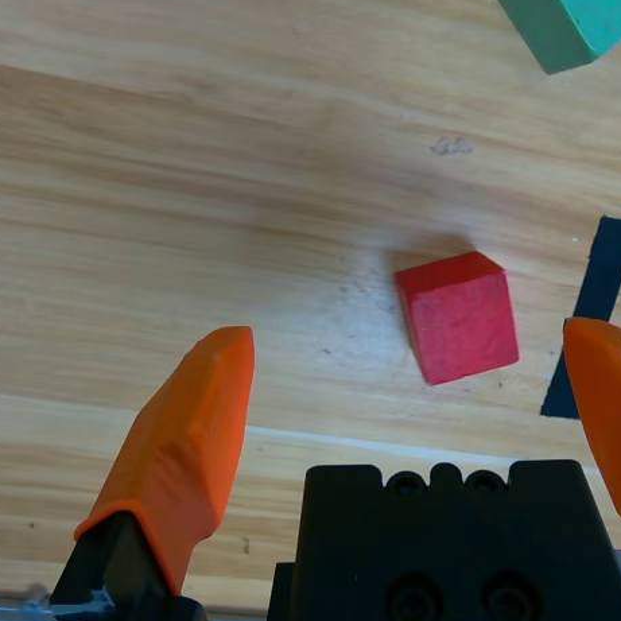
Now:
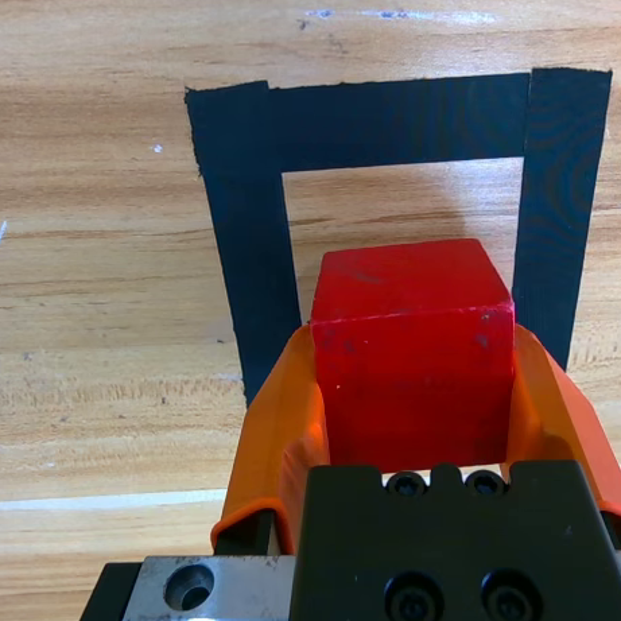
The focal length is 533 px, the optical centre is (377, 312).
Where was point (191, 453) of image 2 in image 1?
[495, 425]
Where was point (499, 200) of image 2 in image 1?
out of view
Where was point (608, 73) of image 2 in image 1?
out of view
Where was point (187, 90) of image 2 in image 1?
[603, 216]
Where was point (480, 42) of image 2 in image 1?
out of view
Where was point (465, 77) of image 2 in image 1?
out of view
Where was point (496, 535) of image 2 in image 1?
on the gripper
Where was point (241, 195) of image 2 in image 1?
[602, 273]
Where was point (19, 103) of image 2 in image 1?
[522, 200]
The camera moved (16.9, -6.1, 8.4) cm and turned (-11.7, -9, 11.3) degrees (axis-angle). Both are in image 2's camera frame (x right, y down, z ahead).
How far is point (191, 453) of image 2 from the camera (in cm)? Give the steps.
In image 1: (495, 425)
Lens distortion: small
Without the rotation = (495, 425) rotated by (11.7, 9, -11.3) degrees = (594, 283)
Parallax in x = 594 − 191 = 403 px
Pixels from centre = 594 − 377 = 217 px
Depth = (focal length × move right − pixels from centre × move ahead) ÷ parallax = (533 × 16.9 − 217 × 8.4) ÷ 403 = (9007.7 − 1822.8) ÷ 403 = 7184.9 ÷ 403 = 17.8 cm
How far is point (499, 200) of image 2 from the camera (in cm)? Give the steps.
In image 1: out of view, so can't triangulate
Depth by eye ≈ 14.1 cm
